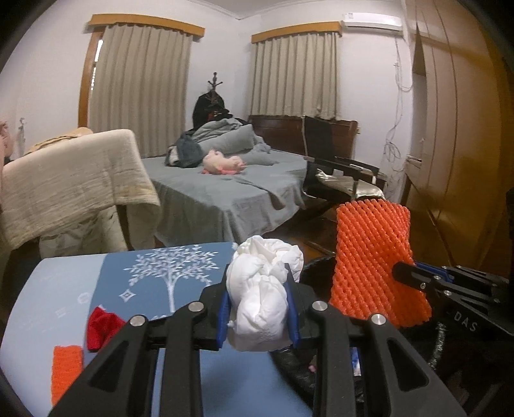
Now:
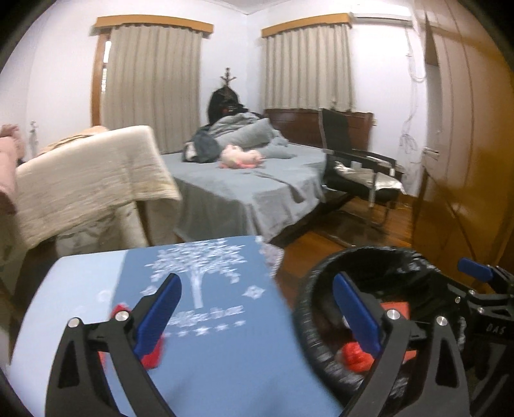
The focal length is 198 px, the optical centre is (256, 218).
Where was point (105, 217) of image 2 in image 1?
[87, 219]
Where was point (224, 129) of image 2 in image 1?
[208, 134]
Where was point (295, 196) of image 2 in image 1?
[274, 202]
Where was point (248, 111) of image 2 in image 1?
[232, 116]
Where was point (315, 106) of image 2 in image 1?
[299, 113]
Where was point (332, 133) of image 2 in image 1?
[315, 141]
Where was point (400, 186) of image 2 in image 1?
[381, 194]
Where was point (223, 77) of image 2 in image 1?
[210, 81]
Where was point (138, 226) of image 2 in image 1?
[119, 230]
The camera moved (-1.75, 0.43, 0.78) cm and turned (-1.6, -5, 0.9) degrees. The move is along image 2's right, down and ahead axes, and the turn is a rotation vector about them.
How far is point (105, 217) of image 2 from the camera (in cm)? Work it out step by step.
In image 1: (87, 219)
Lens distortion: too large to triangulate
Depth ≈ 158.2 cm
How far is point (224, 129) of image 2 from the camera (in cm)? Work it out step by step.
In image 1: (208, 134)
Lens distortion: too large to triangulate
Depth ≈ 167.5 cm
